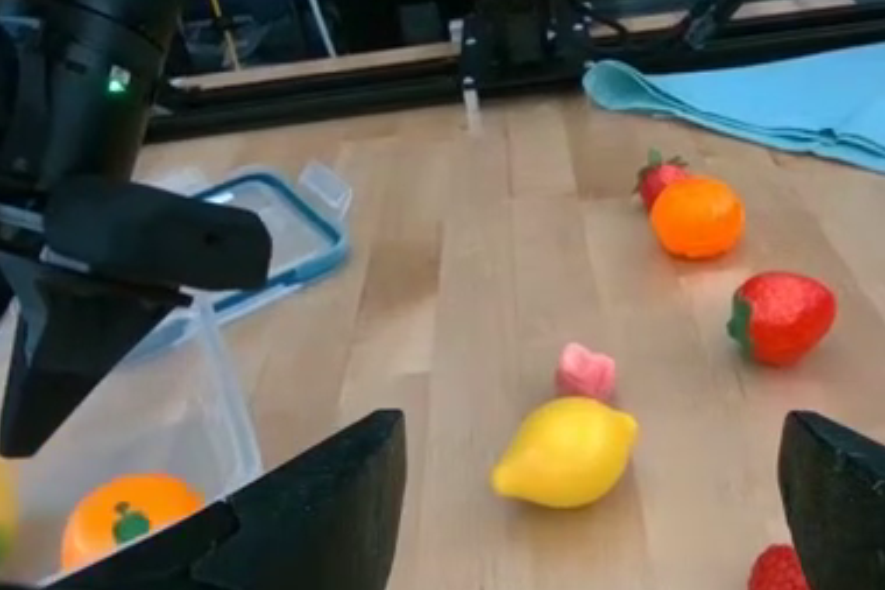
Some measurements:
| the red strawberry seen at column 779, row 584 fingertip range (m) | 0.186 |
| camera range to the orange toy fruit seen at column 695, row 211 (m) | 0.431 |
